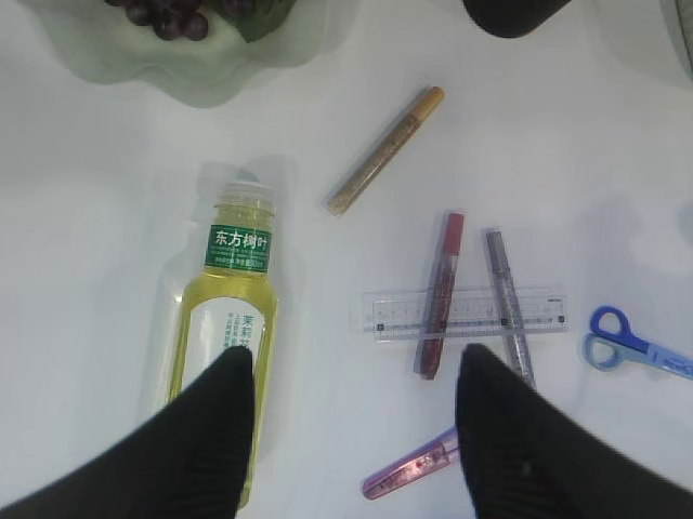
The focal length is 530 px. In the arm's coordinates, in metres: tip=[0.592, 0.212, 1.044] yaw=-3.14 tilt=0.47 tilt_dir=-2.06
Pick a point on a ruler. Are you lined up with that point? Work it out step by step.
Ruler: at (466, 314)
Spot straight below the gripper: (270, 306)
Error right in the image ≈ 0.156 m
Error up in the image ≈ -0.010 m
Image right, in the arm's axes = (cos(yaw), sin(yaw)) = (cos(-3.14), sin(-3.14)) = (-1.000, -0.002)
Image up, in the arm's axes = (-sin(yaw), cos(yaw)) = (0.002, -1.000)
Move = error right × image right + error up × image up = 0.156 × (-1.000, -0.002) + (-0.010) × (0.002, -1.000) = (-0.156, 0.010) m
New position = tip + move = (0.592, 0.212) + (-0.156, 0.010) = (0.436, 0.222) m
Distance to move = √((-0.156)² + 0.010²) = 0.156 m
Lined up (within 0.02 m)? 0.156 ≥ 0.02, so no
